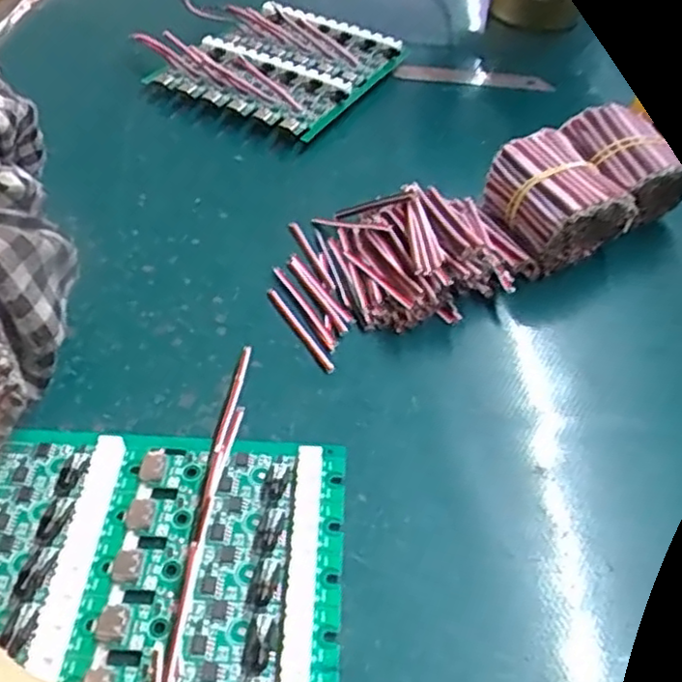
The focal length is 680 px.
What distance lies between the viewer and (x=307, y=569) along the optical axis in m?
0.192

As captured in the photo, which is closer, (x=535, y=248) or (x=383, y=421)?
(x=383, y=421)

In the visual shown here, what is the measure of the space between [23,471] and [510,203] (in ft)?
0.688

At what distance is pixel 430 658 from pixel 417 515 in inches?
1.65

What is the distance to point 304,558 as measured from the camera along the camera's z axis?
0.193 metres

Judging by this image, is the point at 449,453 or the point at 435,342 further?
the point at 435,342

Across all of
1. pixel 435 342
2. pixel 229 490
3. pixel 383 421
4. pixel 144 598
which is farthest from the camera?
pixel 435 342

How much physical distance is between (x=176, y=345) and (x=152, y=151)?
137 mm

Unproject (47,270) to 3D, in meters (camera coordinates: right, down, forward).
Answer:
(-0.087, -0.021, 0.202)

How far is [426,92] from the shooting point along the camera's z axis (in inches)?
15.50

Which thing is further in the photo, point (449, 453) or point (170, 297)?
point (170, 297)

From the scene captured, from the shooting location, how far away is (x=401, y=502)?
213 millimetres

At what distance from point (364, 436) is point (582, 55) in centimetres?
34.2

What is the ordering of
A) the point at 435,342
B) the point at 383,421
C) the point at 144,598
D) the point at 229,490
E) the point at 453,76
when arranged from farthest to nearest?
the point at 453,76 → the point at 435,342 → the point at 383,421 → the point at 229,490 → the point at 144,598

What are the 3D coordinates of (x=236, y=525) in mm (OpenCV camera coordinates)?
(-31, 55, 202)

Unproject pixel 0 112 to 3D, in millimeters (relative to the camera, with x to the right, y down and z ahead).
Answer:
(-115, -77, 228)

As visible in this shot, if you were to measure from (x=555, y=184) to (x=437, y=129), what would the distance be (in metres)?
0.159

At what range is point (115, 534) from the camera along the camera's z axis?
199 millimetres

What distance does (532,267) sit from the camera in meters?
0.278

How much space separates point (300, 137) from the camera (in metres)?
0.343

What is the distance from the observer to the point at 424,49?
16.51 inches

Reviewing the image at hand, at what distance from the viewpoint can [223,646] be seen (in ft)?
0.588
